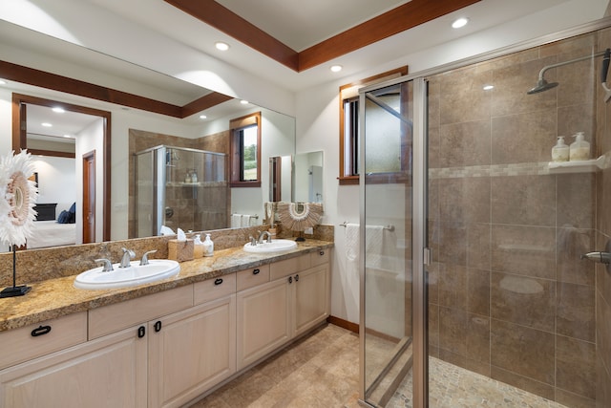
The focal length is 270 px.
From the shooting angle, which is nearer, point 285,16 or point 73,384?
point 73,384

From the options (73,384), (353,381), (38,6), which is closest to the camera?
(73,384)

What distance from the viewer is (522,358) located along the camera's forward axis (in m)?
1.78

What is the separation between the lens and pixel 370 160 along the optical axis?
180 cm

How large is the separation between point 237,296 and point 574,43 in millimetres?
2353

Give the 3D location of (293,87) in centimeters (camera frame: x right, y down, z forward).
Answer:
(-13, -127, 293)

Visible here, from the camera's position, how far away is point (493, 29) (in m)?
1.90

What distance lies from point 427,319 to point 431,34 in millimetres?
1970

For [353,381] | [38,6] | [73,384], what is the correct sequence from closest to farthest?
[73,384] < [38,6] < [353,381]

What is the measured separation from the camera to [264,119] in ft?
9.02

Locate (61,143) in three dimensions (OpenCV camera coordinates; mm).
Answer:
(-1445, -356, 1596)

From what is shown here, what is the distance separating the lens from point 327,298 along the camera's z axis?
279cm

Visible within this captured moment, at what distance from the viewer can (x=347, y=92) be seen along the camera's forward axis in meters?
2.63

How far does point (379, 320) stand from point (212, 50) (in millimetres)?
2385

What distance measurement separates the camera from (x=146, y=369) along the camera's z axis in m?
1.42

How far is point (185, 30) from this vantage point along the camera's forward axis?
1.87 meters

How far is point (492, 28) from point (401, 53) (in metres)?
0.62

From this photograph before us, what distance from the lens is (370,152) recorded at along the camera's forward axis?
180 centimetres

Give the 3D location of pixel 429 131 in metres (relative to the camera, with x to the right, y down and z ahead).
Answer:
(0.73, -0.43, 1.59)

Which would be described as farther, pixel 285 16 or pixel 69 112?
pixel 285 16

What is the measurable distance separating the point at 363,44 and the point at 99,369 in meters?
2.62

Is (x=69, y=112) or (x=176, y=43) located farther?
(x=176, y=43)

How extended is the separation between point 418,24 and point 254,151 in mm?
1702
